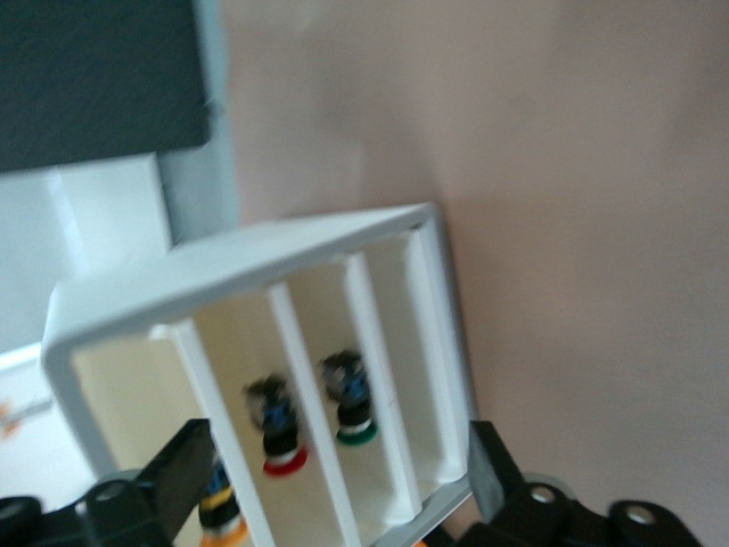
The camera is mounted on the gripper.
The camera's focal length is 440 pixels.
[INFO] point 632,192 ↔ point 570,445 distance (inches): 8.0
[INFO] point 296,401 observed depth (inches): 13.8
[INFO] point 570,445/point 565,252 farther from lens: point 570,445
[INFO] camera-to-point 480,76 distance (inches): 12.2
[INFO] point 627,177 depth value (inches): 10.0
